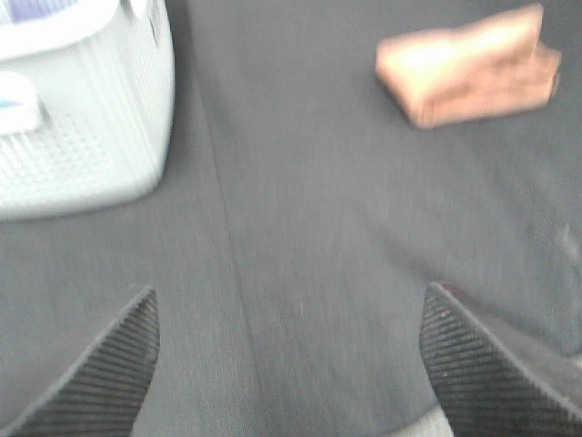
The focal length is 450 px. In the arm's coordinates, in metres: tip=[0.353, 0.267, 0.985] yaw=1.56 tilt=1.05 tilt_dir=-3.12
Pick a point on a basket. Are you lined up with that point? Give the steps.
Basket: pixel (85, 119)
Going straight down, the gripper lands: below the picture
Error right in the picture ≈ -0.163 m
Error up in the picture ≈ 0.221 m
Picture right, in the arm's axes = (cos(yaw), sin(yaw)) = (cos(1.56), sin(1.56)) = (0.011, 1.000)
Picture up, in the arm's axes = (-sin(yaw), cos(yaw)) = (-1.000, 0.011)
Move = error right × picture right + error up × picture up = -0.163 × (0.011, 1.000) + 0.221 × (-1.000, 0.011) = (-0.223, -0.161) m
New position = tip + move = (0.353, 0.267) + (-0.223, -0.161) = (0.130, 0.106) m
Length of the move = √((-0.223)² + (-0.161)²) = 0.275 m
Lined up (within 0.02 m)? 0.275 ≥ 0.02, so no
